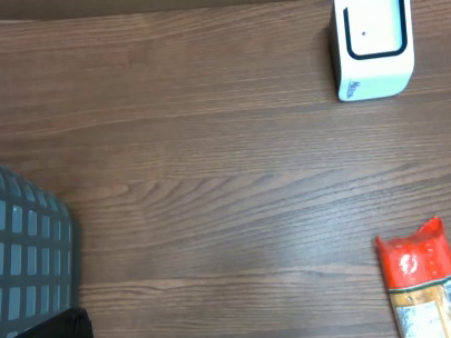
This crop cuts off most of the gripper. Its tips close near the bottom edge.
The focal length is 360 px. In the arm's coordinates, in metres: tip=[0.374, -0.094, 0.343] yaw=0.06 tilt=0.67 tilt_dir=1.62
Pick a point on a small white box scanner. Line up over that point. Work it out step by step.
Small white box scanner: pixel (371, 22)
Spot straight below the gripper: (272, 291)
Gap right in the picture ~ 0.111 m
Gap up in the picture ~ 0.313 m
Picture right, in the arm's axes = (cos(yaw), sin(yaw)) = (cos(0.06), sin(0.06)) = (0.998, 0.060)
Picture up, in the arm's axes = (-sin(yaw), cos(yaw)) = (-0.060, 0.998)
Move = gap right * picture right + gap up * picture up = 0.111 * (0.998, 0.060) + 0.313 * (-0.060, 0.998) = (0.092, 0.319) m
Goal = tip + move = (0.374, -0.094) + (0.092, 0.319) = (0.466, 0.225) m
Length of the move = sqrt(0.092**2 + 0.319**2) = 0.332 m
Lined up before moving (within 0.02 m)? 0.332 >= 0.02, so no
